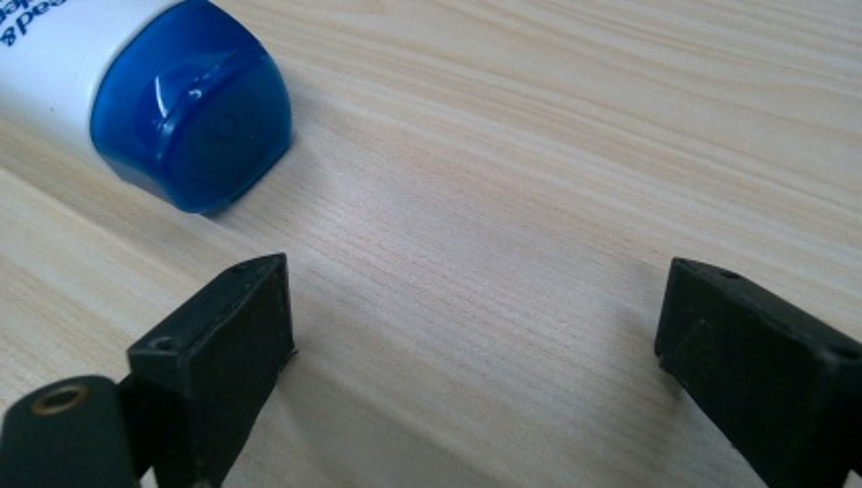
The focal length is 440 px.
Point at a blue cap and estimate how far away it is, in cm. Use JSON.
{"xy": [190, 125], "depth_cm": 9.3}
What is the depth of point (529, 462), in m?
0.090
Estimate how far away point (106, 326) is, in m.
0.103
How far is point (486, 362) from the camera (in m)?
0.100
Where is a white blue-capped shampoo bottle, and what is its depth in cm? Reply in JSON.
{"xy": [141, 80], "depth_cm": 9.3}
